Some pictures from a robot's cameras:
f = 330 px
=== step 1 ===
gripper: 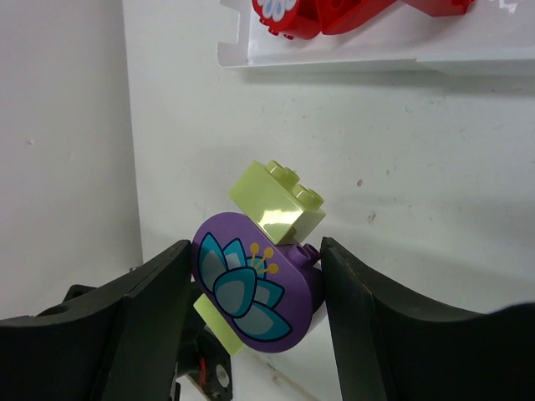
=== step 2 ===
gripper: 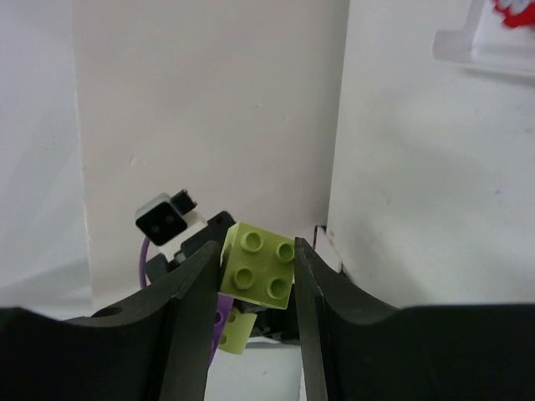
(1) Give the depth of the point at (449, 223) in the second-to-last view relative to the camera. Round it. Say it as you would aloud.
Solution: twenty centimetres
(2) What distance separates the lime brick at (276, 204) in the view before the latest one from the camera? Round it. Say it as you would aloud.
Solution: thirteen centimetres
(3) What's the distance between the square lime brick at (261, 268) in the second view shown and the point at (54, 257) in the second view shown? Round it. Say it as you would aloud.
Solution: eighty-six centimetres
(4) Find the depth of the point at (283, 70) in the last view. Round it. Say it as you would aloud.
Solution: seventy-one centimetres
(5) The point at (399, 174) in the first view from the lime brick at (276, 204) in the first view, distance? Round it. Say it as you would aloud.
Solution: twelve centimetres
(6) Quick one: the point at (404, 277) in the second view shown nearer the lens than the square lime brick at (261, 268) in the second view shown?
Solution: no
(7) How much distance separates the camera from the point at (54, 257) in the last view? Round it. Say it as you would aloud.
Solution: eighty-two centimetres
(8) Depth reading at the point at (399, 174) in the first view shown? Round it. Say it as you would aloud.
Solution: twenty-two centimetres
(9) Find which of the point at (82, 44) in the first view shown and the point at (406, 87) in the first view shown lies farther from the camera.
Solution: the point at (82, 44) in the first view shown
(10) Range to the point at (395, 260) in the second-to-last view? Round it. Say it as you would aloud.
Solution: twenty-three centimetres
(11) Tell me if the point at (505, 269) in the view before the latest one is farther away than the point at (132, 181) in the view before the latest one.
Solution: no
